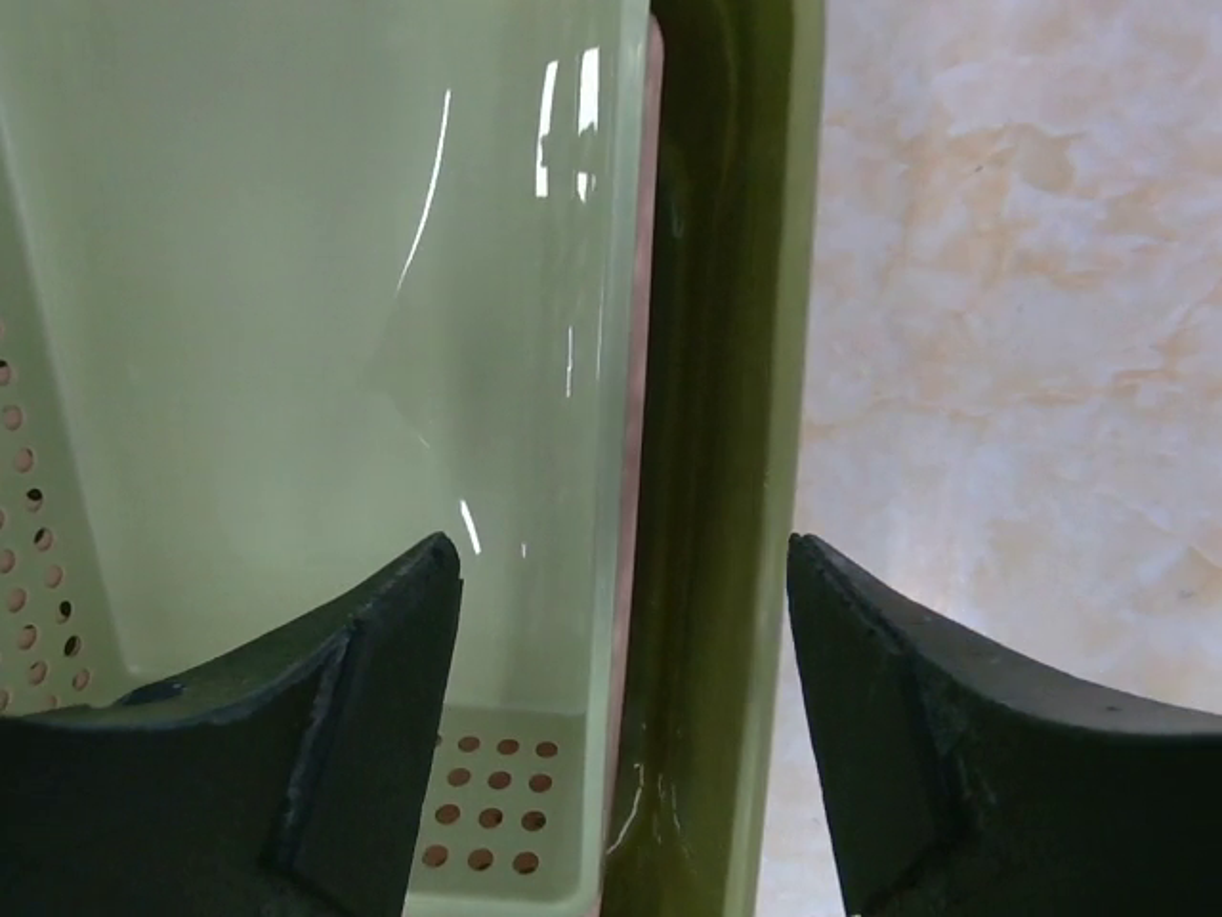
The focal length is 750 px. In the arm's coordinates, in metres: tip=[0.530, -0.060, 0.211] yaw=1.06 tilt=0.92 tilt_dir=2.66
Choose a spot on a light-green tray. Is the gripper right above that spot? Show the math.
Light-green tray: pixel (382, 287)
Where the gripper would land: (643, 526)
Offset right in the image ~ -0.089 m
Offset up in the image ~ 0.084 m
Image right, in the arm's axes = (cos(yaw), sin(yaw)) = (cos(1.06), sin(1.06)) = (0.489, 0.872)
Image up, in the arm's axes = (-sin(yaw), cos(yaw)) = (-0.872, 0.489)
Move = offset right * image right + offset up * image up = -0.089 * (0.489, 0.872) + 0.084 * (-0.872, 0.489) = (-0.117, -0.037) m
New position = tip + move = (0.530, -0.060) + (-0.117, -0.037) = (0.413, -0.097) m
Distance to move = sqrt((-0.117)**2 + (-0.037)**2) = 0.123 m
Lined up (within 0.02 m)? 0.123 >= 0.02, so no
